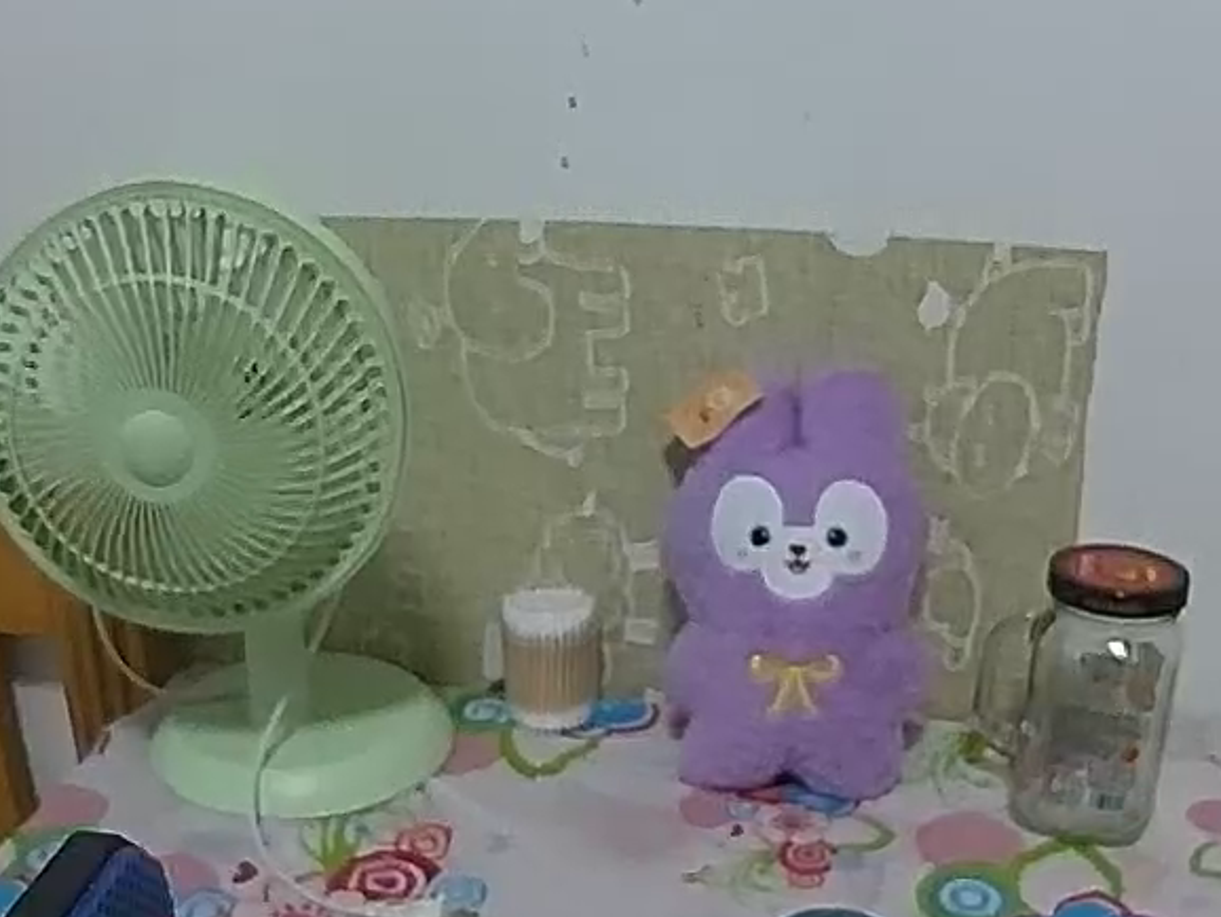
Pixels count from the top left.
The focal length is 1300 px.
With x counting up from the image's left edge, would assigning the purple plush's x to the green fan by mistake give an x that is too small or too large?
too large
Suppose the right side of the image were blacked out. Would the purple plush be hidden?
yes
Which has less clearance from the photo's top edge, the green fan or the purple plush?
the green fan
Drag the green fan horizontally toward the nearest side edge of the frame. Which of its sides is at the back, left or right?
right
